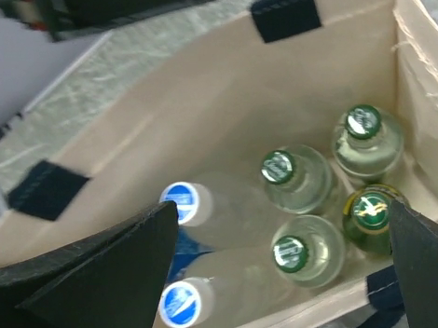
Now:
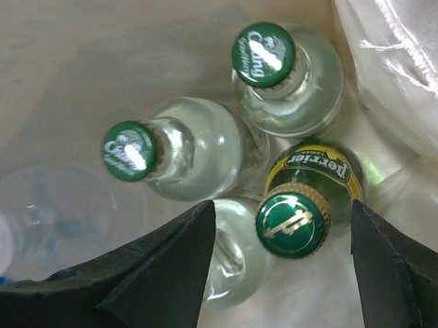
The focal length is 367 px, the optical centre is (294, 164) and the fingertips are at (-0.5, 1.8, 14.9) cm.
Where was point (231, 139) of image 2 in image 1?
[325, 174]
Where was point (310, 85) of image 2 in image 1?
[383, 144]
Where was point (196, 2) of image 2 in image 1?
[326, 88]
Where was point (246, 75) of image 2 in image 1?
[351, 131]
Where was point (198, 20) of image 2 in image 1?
[322, 98]
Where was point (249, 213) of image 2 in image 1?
[331, 224]
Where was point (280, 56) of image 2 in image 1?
[373, 123]
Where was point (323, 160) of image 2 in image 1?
[387, 191]
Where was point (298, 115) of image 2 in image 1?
[373, 161]
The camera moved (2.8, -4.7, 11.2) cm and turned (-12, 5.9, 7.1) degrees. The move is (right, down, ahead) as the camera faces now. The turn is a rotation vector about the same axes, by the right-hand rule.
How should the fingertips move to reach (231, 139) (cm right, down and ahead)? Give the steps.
In image 1: (325, 174)
Lens distortion: small
Corrected for the turn = (325, 174) rotated by (12, -5.9, -7.1) degrees = (283, 95)
Shift in x = 283 - 231 = 52 px
Pixels from centre = 283 - 294 = -11 px
Depth = (focal length × move right - pixels from centre × move ahead) / shift = (367 × 2.8 - (-11) × 11.2) / 52 = (1027.6 - (-123.2)) / 52 = 1150.8 / 52 = 22.1 cm
Right of the camera = (x - centre x) × depth / focal length = (231 - 294) × 22.1 / 367 = -3.8 cm
Down from the camera = (y - centre y) × depth / focal length = (139 - 164) × 22.1 / 367 = -1.5 cm
Offset = (right, down, depth) - fingertips = (-3.8, -1.5, 22.1) - (-0.5, 1.8, 14.9) = (-3.3, -3.3, 7.2) cm
Would the fingertips close on that exact spot? no
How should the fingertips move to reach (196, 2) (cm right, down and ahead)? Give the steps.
In image 1: (326, 88)
Lens distortion: small
Corrected for the turn = (326, 88) rotated by (12, -5.9, -7.1) degrees = (274, 2)
Shift in x = 274 - 196 = 78 px
Pixels from centre = 274 - 294 = -20 px
Depth = (focal length × move right - pixels from centre × move ahead) / shift = (367 × 2.8 - (-20) × 11.2) / 78 = (1027.6 - (-224)) / 78 = 1251.6 / 78 = 16.0 cm
Right of the camera = (x - centre x) × depth / focal length = (196 - 294) × 16.0 / 367 = -4.3 cm
Down from the camera = (y - centre y) × depth / focal length = (2 - 164) × 16.0 / 367 = -7.1 cm
Offset = (right, down, depth) - fingertips = (-4.3, -7.1, 16.0) - (-0.5, 1.8, 14.9) = (-3.8, -8.9, 1.1) cm
Would the fingertips close on that exact spot? no
